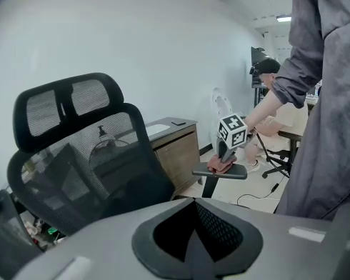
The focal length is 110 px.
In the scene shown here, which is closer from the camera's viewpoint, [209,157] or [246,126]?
[246,126]

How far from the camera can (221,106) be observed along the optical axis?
1.363 m

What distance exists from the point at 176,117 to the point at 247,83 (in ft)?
5.934

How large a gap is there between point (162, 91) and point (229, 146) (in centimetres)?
104.5

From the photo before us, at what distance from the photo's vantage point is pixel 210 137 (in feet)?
5.462

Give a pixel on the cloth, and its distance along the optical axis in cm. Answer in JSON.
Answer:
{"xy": [218, 164], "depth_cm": 41.5}

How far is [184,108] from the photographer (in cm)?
132.1

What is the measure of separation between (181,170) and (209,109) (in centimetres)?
103.5

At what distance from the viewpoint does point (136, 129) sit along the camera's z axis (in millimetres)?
477

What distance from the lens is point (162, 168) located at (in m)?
0.531

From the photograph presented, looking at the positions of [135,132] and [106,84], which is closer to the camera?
[106,84]

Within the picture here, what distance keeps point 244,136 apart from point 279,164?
1.284 meters

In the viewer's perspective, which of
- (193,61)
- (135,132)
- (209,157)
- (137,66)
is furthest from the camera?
(209,157)

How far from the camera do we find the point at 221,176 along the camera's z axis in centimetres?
40.4

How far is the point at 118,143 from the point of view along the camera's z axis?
1.328 ft

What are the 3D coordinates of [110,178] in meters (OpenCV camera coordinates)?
(-0.229, 0.128, 0.347)

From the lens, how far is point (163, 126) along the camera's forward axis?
942mm

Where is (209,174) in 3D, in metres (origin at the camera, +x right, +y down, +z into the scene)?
(0.146, 0.149, 0.430)
